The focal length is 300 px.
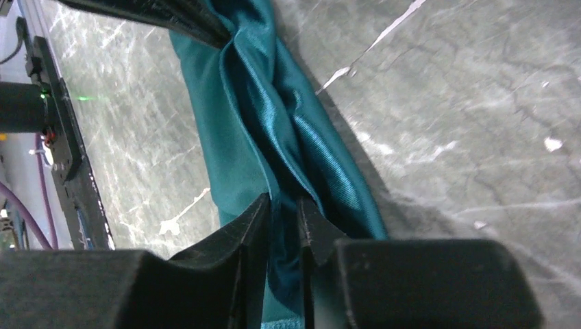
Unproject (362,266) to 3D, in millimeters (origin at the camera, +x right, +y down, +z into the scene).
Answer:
(7, 11, 33)

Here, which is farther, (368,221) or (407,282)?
(368,221)

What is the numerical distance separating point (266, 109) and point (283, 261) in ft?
0.244

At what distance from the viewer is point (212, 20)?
15.0cm

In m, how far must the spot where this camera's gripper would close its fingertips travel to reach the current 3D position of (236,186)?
0.037

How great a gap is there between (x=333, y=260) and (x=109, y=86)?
0.330 m

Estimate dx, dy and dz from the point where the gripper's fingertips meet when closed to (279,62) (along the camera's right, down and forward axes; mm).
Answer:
(-2, -70, 2)

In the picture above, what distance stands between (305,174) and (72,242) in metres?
0.419

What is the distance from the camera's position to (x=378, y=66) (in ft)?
0.418

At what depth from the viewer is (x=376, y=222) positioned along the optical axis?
0.419 feet

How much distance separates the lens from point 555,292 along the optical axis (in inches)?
3.85

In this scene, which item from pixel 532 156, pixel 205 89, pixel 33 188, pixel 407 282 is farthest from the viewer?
pixel 33 188

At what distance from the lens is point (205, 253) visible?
0.076 meters

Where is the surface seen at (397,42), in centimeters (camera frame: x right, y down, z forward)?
(4.2, -4.9, 12.2)

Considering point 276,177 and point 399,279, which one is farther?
point 276,177

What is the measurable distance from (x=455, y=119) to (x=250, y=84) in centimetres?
9.7

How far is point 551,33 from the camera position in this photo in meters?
0.093

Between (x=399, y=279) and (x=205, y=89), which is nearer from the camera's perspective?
(x=399, y=279)

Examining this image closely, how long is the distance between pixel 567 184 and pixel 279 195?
0.108m

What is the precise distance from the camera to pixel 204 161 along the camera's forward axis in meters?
0.208

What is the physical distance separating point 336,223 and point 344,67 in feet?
0.237

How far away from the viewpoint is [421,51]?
0.382ft

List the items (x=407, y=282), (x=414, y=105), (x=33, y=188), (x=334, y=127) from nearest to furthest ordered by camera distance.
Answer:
(x=407, y=282) < (x=414, y=105) < (x=334, y=127) < (x=33, y=188)

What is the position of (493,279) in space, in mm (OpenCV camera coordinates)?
(21, 13, 31)

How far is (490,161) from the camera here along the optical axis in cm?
10.6

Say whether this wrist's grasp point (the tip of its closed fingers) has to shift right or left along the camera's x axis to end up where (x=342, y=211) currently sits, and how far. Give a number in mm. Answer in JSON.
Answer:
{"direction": "right", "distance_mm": 27}

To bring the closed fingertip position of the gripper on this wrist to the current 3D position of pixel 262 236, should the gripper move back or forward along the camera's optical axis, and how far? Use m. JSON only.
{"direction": "back", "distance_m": 0.027}
